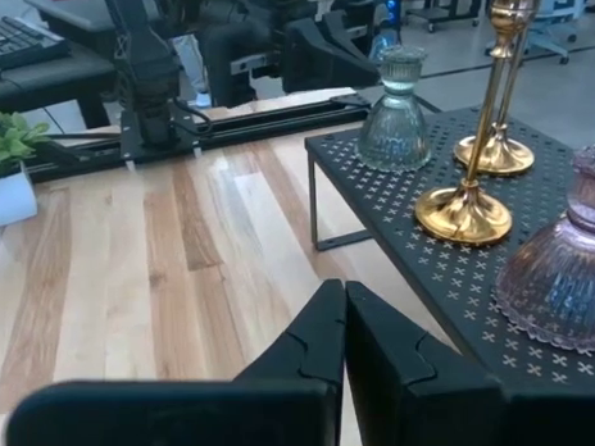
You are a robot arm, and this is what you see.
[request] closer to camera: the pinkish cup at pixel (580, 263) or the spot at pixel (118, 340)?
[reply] The pinkish cup at pixel (580, 263).
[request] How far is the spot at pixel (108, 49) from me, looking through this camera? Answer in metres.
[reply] Approximately 0.911 m.
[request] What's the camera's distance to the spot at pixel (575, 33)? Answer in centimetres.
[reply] Approximately 367.2 cm.
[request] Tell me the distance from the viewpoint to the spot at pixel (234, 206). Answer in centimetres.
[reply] Approximately 56.5 cm.
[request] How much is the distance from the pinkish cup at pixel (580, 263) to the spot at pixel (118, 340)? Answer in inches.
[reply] Approximately 14.7 in.
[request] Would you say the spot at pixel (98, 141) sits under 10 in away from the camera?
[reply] No.
